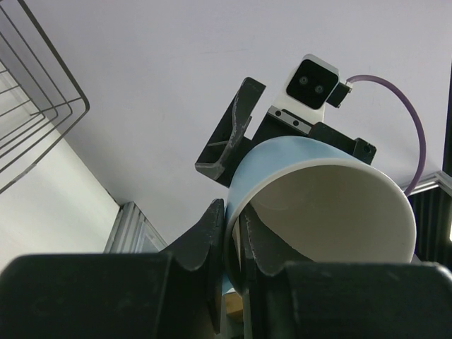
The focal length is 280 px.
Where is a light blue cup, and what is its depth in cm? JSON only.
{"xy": [330, 205], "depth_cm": 17.5}
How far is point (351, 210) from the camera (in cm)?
15.7
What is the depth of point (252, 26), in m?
0.583
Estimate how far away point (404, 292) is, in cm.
3.1
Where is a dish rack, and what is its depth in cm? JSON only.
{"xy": [44, 102], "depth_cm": 59.4}
